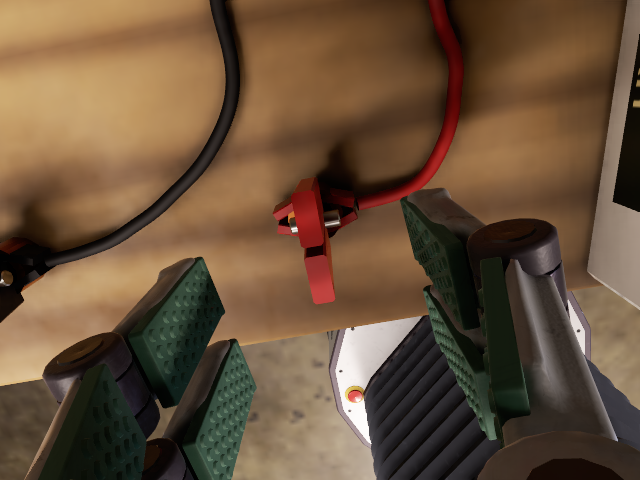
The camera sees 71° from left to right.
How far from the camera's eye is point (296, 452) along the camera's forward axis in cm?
141.0

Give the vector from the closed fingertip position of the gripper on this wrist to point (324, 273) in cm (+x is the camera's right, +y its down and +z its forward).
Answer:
(0.1, -1.0, 5.2)

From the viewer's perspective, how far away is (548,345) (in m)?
0.058

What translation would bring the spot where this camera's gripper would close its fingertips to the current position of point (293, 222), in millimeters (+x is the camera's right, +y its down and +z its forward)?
(-13, -32, 84)

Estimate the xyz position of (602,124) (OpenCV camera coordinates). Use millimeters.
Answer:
(145, -59, 228)

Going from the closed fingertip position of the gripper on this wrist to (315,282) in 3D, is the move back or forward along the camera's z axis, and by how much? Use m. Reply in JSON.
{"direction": "forward", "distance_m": 0.054}

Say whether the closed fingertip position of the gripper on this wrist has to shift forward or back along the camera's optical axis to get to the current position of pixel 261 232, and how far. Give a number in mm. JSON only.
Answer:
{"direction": "forward", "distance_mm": 120}

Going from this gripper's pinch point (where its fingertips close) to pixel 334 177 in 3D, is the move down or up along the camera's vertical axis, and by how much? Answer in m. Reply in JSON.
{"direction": "up", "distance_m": 0.057}

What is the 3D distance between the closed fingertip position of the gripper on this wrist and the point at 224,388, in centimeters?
3.4

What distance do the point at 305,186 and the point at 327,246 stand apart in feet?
0.097

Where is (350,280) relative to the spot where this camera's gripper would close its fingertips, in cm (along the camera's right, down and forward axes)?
(1.7, 0.0, 13.0)

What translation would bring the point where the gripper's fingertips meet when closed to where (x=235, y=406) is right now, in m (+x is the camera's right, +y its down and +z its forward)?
(-0.026, 0.025, 0.004)

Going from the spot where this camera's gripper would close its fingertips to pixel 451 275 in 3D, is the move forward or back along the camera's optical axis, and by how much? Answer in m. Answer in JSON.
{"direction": "back", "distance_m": 0.037}

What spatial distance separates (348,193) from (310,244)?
6.3cm

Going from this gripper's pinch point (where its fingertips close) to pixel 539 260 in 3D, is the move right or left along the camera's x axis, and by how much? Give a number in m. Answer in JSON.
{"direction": "right", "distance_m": 0.037}

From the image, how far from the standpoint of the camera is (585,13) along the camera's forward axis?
0.694ft

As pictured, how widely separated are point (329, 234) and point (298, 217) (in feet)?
0.186

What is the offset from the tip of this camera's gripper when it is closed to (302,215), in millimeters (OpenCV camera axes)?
(-8, -33, 45)

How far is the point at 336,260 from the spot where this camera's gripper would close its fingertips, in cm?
12.6

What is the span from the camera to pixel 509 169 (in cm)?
23.6
